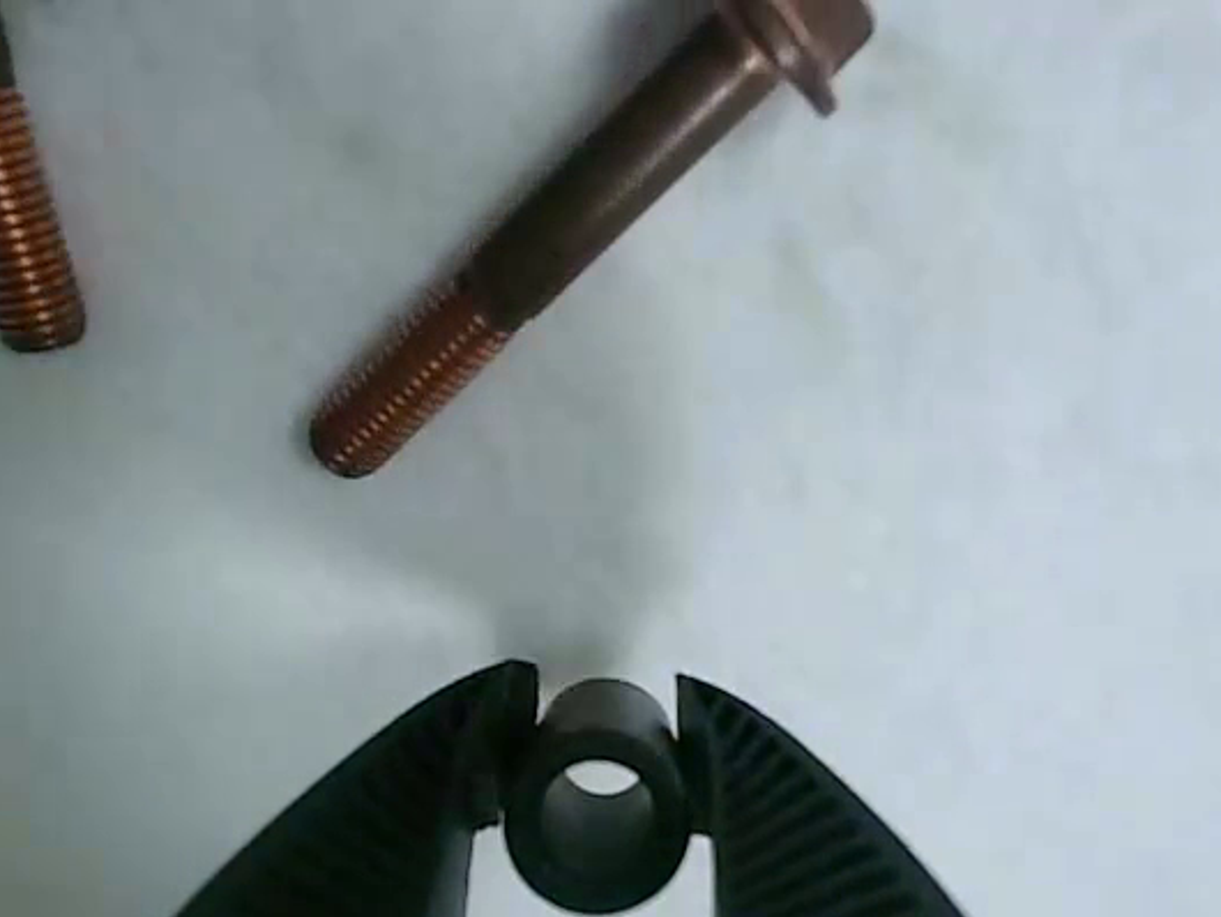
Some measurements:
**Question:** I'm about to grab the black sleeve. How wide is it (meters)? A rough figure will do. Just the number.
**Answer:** 0.02

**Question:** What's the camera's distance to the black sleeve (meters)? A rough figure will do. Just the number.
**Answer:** 0.13

